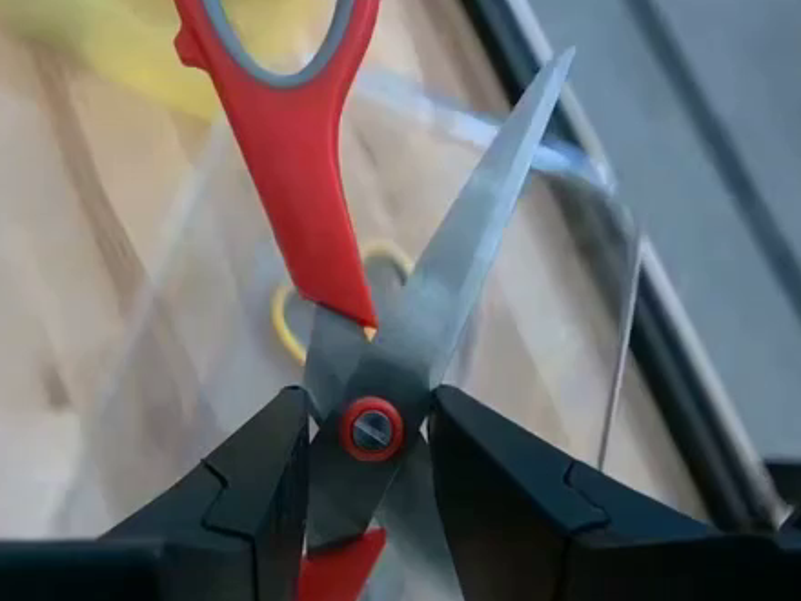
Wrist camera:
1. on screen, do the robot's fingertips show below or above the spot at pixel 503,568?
above
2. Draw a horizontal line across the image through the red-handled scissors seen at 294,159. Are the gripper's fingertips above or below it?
below
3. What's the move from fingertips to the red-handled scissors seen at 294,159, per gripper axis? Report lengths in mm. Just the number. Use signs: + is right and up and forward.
(-16, +45, +14)
